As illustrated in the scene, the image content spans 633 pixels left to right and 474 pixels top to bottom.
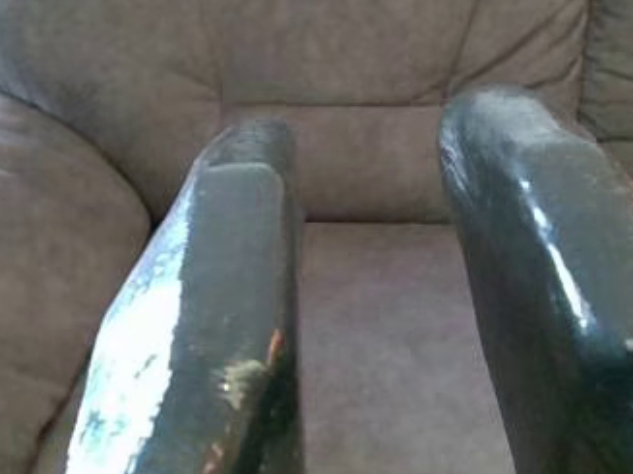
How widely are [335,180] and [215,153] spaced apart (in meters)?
0.692

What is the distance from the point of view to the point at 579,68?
2.548ft

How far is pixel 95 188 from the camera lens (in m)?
0.732

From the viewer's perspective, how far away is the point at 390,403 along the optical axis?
55.6 centimetres

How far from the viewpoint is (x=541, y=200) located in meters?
0.070

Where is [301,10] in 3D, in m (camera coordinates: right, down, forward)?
(-0.015, -0.221, 0.738)

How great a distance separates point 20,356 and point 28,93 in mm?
327

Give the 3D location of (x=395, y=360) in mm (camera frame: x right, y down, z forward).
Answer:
(58, 90, 593)

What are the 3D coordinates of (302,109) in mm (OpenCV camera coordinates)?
(-14, -127, 756)

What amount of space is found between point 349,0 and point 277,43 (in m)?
0.081

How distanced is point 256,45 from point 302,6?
58 mm

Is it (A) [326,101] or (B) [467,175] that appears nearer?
(B) [467,175]

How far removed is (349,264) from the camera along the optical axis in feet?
2.341

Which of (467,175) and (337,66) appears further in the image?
(337,66)

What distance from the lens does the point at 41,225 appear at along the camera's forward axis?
643 millimetres

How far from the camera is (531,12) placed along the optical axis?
2.479 feet

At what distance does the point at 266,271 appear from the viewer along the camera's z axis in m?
0.064

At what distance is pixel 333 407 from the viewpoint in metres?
0.554

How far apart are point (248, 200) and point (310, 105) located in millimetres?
697
